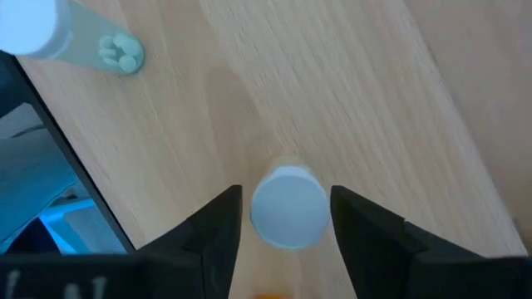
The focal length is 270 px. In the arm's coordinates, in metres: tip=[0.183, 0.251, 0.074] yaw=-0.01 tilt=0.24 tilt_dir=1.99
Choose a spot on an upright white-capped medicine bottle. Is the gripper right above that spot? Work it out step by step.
Upright white-capped medicine bottle: pixel (288, 208)
Going straight down, the gripper lands at: (292, 193)
Error right in the image ≈ -0.001 m
Error up in the image ≈ 0.002 m
Image right, in the arm's axes = (cos(yaw), sin(yaw)) = (cos(-0.01), sin(-0.01)) = (1.000, -0.010)
Image up, in the arm's axes = (-sin(yaw), cos(yaw)) = (0.010, 1.000)
Move = error right × image right + error up × image up = -0.001 × (1.000, -0.010) + 0.002 × (0.010, 1.000) = (-0.001, 0.002) m
Target = tip + move = (0.183, 0.251) + (-0.001, 0.002) = (0.182, 0.253) m
Length of the move = √((-0.001)² + 0.002²) = 0.002 m
Lined up (within 0.02 m)? 0.002 < 0.02, so yes
